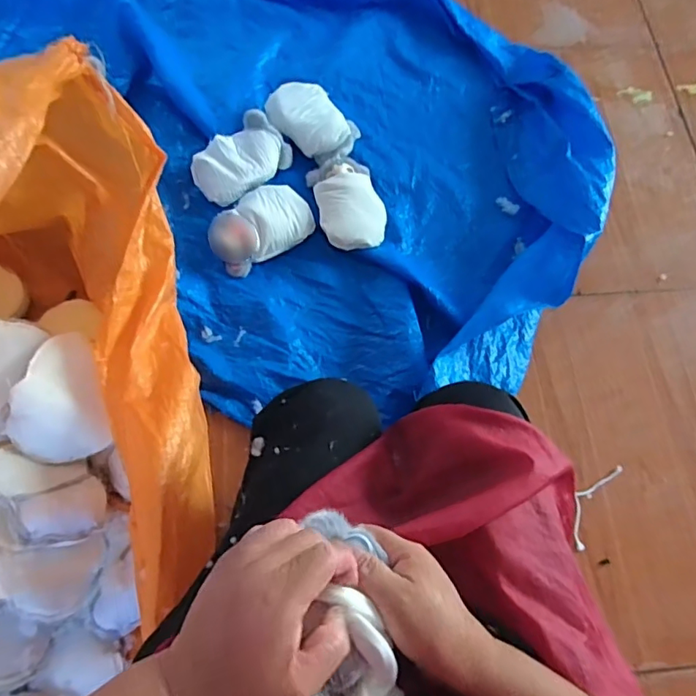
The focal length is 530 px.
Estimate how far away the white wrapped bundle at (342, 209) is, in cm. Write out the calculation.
Edges: (337, 163), (362, 249)
Actual size: about 16.6 cm
Size in pixels = sqrt((362 - 337)^2 + (249 - 163)^2) = 90 px
Distance = focal length * actual size / size in pixels = 530 * 16.6 / 90 = 97.8 cm
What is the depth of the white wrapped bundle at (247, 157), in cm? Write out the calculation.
Edges: (200, 191), (278, 131)
Actual size: about 18.3 cm
Size in pixels = sqrt((278 - 200)^2 + (191 - 131)^2) = 98 px
Distance = focal length * actual size / size in pixels = 530 * 18.3 / 98 = 99.0 cm
